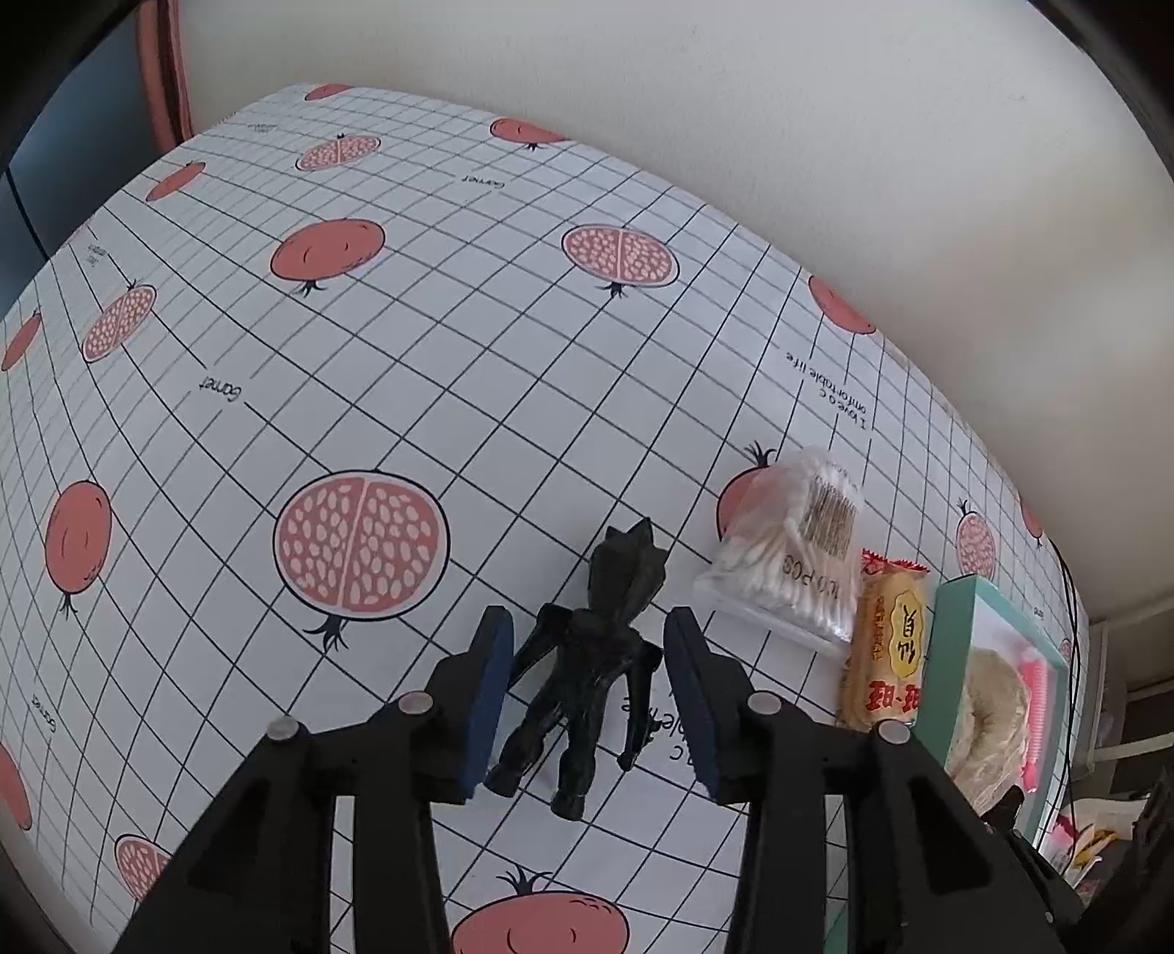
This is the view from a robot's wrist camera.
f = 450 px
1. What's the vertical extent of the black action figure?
roughly 1.2 inches
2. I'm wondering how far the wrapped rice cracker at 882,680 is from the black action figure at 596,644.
roughly 5.3 inches
